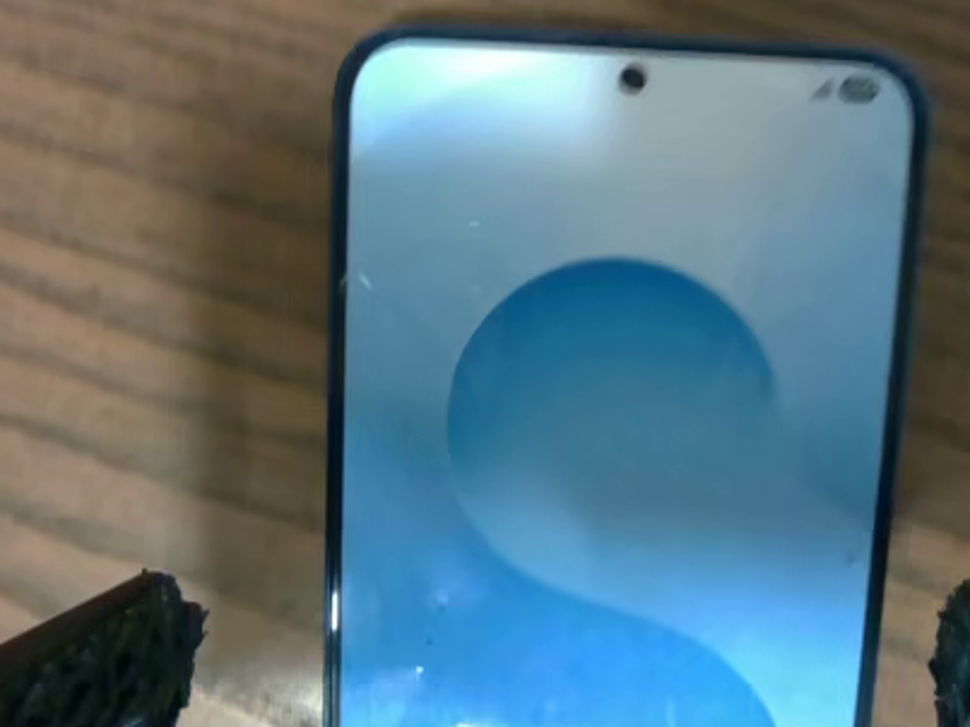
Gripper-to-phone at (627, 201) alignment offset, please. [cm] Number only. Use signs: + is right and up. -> 0.8, 4.5
